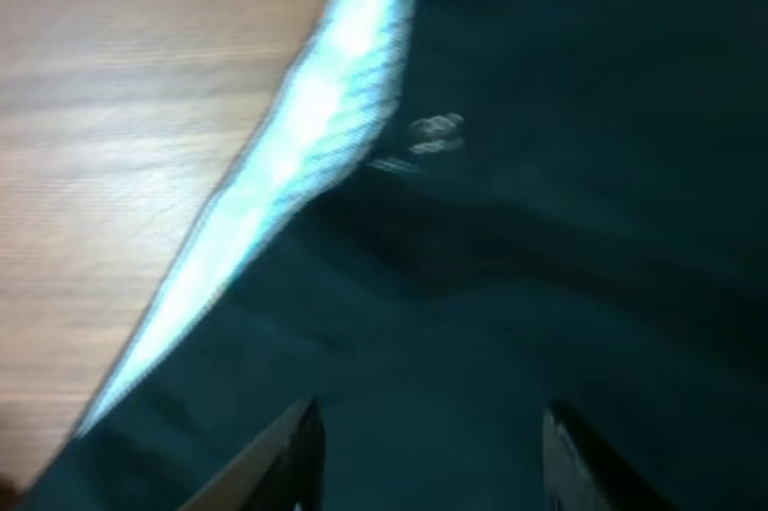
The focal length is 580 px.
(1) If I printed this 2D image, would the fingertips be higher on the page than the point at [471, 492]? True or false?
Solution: true
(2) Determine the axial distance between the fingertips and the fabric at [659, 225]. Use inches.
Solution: 5.3
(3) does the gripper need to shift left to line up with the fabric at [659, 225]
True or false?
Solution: false
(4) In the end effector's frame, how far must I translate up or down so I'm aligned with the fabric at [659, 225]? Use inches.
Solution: 1.1 down
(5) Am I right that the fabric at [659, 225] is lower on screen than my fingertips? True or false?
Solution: false
